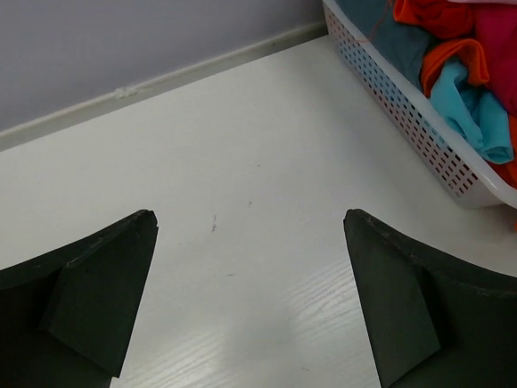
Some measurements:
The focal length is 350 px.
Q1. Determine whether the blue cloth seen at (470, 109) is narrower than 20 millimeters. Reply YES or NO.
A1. NO

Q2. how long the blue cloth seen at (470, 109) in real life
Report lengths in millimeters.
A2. Maybe 80 millimeters.

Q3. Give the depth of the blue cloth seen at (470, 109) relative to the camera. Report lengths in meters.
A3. Somewhere near 0.278 meters.

